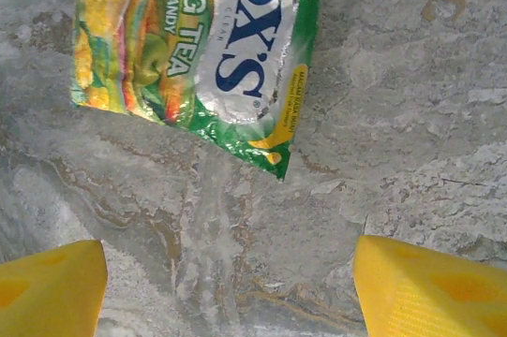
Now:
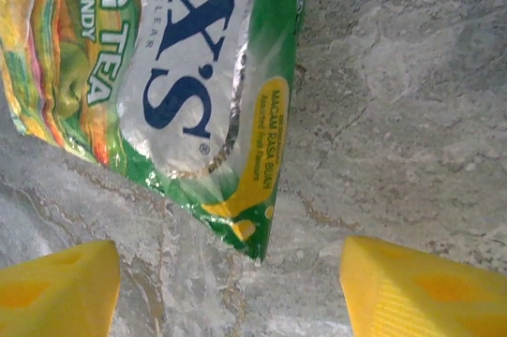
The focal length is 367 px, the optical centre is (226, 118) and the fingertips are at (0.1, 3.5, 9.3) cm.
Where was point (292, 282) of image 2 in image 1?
[290, 215]
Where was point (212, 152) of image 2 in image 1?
[261, 106]
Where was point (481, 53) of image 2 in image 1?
[417, 62]
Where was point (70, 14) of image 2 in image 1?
[158, 14]
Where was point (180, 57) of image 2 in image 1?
[243, 48]
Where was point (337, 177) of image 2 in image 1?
[327, 138]
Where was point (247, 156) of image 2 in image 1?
[282, 110]
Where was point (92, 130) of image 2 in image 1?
[169, 93]
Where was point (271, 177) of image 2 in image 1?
[294, 125]
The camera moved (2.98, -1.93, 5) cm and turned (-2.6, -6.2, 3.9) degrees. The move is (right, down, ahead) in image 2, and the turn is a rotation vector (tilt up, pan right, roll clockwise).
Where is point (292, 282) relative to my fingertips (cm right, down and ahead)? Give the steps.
Match in image 1: (290, 215)
Lens distortion: small
Without the rotation = (290, 215) rotated by (2.6, 6.2, -3.9) degrees = (337, 194)
Shift in y = 194 - 282 = -88 px
Pixels from centre = 194 - 118 = 76 px
Depth = (focal length × move down - pixels from centre × move ahead) / shift = (367 × (-1.93) - 76 × 5) / (-88) = (-708.31 - 380) / (-88) = -1088.31 / (-88) = 12.4 cm
Right of the camera = (x - centre x) × depth / focal length = (292 - 226) × 12.4 / 367 = 2.2 cm
Down from the camera = (y - centre y) × depth / focal length = (282 - 118) × 12.4 / 367 = 5.5 cm
Offset = (right, down, depth) - fingertips = (2.2, 5.5, 12.4) - (0.1, 3.5, 9.3) = (2.1, 2.0, 3.1) cm
Would the fingertips close on that exact spot? no
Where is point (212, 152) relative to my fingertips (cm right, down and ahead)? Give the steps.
Match in image 1: (261, 106)
Lens distortion: small
Without the rotation = (261, 106) rotated by (2.6, 6.2, -3.9) degrees = (300, 85)
Shift in x = 300 - 212 = 88 px
Pixels from centre = 300 - 226 = 74 px
Depth = (focal length × move right - pixels from centre × move ahead) / shift = (367 × 2.98 - 74 × 5) / 88 = (1093.66 - 370) / 88 = 723.66 / 88 = 8.2 cm
Right of the camera = (x - centre x) × depth / focal length = (212 - 226) × 8.2 / 367 = -0.3 cm
Down from the camera = (y - centre y) × depth / focal length = (152 - 118) × 8.2 / 367 = 0.8 cm
Offset = (right, down, depth) - fingertips = (-0.3, 0.8, 8.2) - (0.1, 3.5, 9.3) = (-0.4, -2.7, -1.1) cm
Would the fingertips close on that exact spot? no
